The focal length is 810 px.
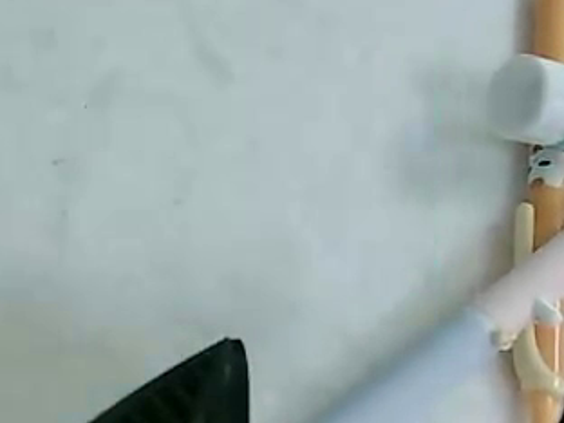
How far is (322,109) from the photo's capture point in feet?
0.702

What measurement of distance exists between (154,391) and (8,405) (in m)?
0.063

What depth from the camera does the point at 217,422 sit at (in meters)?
0.119

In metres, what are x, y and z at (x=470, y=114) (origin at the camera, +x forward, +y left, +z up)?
(0.225, -0.052, 0.027)

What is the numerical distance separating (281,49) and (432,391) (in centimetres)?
9.8

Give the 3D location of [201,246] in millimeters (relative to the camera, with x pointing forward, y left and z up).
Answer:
(189, 19, -8)

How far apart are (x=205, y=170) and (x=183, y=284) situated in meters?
0.030

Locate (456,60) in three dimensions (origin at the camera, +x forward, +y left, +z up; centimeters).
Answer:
(23.2, -4.9, 4.2)

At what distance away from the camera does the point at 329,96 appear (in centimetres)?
21.6

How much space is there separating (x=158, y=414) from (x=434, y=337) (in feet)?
0.300

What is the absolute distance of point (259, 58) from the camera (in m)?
0.216

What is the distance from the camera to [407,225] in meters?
0.205

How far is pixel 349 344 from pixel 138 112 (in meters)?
0.075

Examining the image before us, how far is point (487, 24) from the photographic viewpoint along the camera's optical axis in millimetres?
241

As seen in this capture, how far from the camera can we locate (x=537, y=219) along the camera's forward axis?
20.6cm

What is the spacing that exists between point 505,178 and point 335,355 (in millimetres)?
72

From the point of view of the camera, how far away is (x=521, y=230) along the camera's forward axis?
0.672ft

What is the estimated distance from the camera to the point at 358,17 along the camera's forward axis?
0.230 m
